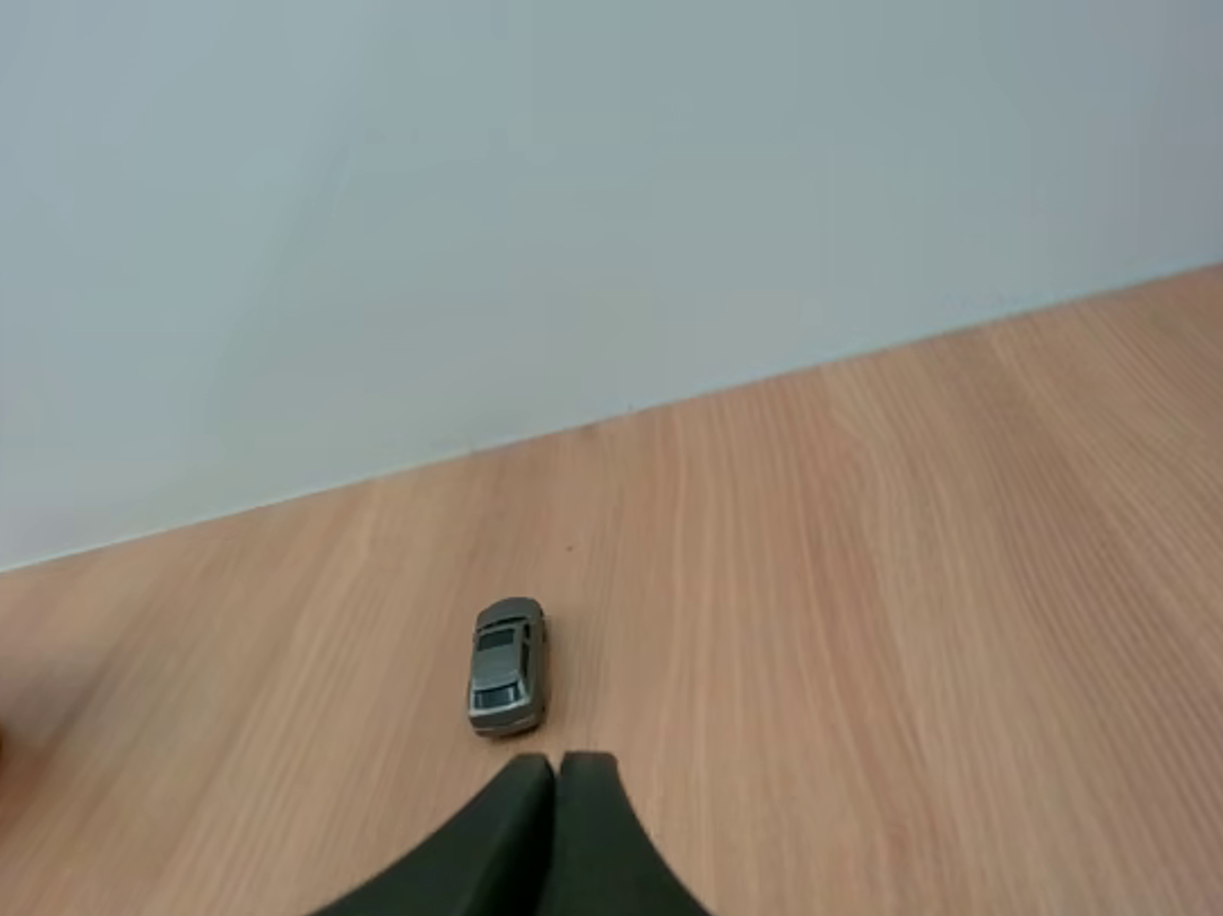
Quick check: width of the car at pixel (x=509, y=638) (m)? Around 0.027 m.
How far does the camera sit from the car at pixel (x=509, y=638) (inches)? Around 12.9 in.
